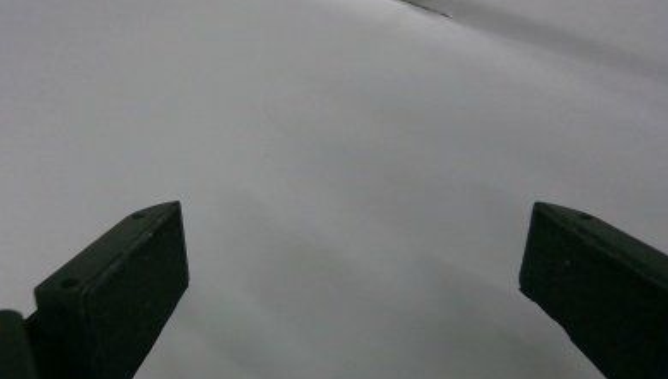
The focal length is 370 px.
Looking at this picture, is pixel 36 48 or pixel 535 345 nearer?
pixel 535 345

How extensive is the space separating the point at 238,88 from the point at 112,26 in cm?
7.9

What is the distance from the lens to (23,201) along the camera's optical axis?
0.130m

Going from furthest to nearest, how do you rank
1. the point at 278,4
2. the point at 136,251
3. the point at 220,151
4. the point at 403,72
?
the point at 278,4
the point at 403,72
the point at 220,151
the point at 136,251

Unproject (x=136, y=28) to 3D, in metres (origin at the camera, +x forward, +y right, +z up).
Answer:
(0.178, -0.097, 0.079)

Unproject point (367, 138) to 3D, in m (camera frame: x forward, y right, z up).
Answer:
(0.147, 0.013, 0.020)

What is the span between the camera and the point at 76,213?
0.421 feet

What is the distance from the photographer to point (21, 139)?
0.144 m

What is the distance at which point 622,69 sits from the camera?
0.171 meters

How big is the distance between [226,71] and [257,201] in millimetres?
69

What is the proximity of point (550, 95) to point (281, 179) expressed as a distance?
0.395ft

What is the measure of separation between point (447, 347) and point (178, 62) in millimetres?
157

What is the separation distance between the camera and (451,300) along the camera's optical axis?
0.117m

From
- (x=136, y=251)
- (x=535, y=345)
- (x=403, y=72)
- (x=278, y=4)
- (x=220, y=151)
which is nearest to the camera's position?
(x=136, y=251)

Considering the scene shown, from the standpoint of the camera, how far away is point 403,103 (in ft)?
0.516

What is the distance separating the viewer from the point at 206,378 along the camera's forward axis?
0.340 ft

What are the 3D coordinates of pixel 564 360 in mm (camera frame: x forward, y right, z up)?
(109, 66, -50)

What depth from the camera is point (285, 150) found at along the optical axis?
144 mm

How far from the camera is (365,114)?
0.154 meters

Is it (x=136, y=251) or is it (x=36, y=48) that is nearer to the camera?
(x=136, y=251)

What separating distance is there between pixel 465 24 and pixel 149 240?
17.6 centimetres

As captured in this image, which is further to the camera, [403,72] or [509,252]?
[403,72]

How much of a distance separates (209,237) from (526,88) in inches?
5.68
